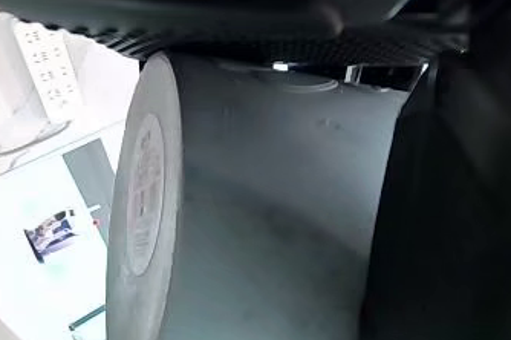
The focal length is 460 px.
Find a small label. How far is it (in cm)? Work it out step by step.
Position in the image: (144, 218)
Opposite edges: (141, 275), (150, 114)
Size in pixels = √((150 − 141)² + (275 − 114)²) = 161 px
Real size ≈ 2.8 cm
Distance = focal length × real size ÷ size in pixels = 460 × 2.8 ÷ 161 = 8.0 cm
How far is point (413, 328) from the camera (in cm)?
6.0
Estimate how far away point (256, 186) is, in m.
0.067
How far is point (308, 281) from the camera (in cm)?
6.8
